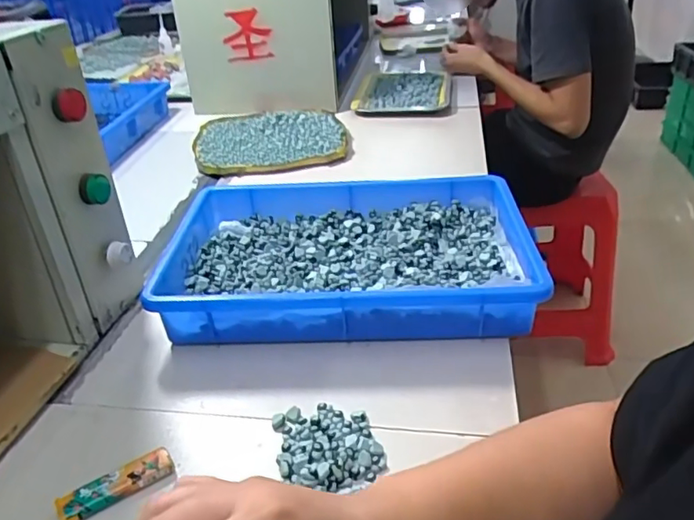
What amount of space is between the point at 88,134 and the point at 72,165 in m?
0.03

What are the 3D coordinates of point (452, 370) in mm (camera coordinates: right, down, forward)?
(92, 97, 511)

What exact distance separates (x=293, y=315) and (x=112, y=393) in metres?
0.17

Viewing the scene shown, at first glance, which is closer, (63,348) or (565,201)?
(63,348)

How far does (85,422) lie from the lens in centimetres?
48.4

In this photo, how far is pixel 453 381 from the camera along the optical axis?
498 mm

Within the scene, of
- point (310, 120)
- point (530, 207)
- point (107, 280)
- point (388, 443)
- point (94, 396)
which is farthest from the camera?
point (530, 207)

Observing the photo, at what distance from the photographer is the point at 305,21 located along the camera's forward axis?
108.2cm

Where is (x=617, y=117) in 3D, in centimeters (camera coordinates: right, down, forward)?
(65.3, -34.4, 140.3)

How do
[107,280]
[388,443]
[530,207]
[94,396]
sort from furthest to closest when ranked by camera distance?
[530,207] → [107,280] → [94,396] → [388,443]

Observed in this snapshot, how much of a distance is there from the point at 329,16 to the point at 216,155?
1.176 feet

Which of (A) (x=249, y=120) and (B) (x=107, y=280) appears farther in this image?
(A) (x=249, y=120)

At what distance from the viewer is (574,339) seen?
159.2 centimetres

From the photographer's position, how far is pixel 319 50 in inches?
43.94

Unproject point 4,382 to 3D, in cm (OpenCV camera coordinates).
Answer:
(-30.4, 10.9, 51.4)

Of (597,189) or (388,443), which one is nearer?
(388,443)

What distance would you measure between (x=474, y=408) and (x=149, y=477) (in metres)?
0.25

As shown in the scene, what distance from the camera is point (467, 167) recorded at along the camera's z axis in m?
1.26

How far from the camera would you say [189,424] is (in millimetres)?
478

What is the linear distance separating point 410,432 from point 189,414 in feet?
0.60

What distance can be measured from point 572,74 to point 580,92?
2.14 inches

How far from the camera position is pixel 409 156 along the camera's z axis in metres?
1.22

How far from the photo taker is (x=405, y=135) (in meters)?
1.16
